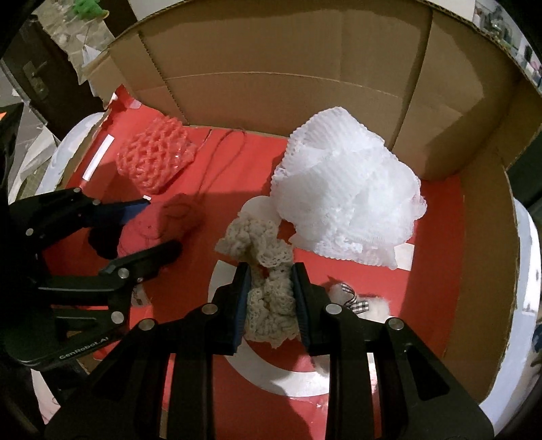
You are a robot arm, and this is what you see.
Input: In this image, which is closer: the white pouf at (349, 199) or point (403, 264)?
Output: The white pouf at (349, 199).
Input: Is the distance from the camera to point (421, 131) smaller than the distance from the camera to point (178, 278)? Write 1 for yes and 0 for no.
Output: 1
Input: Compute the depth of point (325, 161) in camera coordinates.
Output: 9.6cm.
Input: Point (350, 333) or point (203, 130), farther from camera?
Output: Point (203, 130).
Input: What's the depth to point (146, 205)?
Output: 14.3cm.
